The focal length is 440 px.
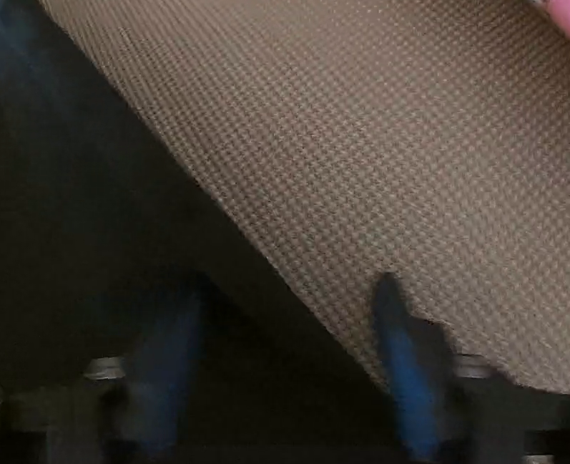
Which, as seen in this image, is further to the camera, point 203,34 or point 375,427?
point 203,34

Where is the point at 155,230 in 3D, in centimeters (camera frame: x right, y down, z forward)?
(-4.7, 0.0, 15.6)

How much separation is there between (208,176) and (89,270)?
0.061 metres

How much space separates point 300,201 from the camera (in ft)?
0.488

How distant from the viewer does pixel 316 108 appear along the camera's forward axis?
0.154 metres

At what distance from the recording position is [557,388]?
11.1 centimetres

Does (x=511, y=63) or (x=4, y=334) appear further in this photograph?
(x=4, y=334)

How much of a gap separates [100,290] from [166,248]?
33 mm

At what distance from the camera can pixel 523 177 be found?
0.127 meters

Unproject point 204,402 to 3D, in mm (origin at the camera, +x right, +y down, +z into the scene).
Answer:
(-26, 57, 137)

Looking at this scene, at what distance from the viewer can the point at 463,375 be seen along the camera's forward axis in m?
0.083

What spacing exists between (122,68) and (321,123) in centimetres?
10.4

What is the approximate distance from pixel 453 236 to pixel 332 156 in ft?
0.159

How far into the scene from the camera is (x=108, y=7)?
7.98 inches

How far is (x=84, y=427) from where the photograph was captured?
68 millimetres

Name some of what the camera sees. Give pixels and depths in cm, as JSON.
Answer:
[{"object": "bed", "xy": [363, 85], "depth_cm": 15.0}, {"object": "black pants", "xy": [6, 142], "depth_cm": 18.5}]

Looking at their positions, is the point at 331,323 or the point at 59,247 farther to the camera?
the point at 59,247

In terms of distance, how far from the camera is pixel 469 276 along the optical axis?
0.127m
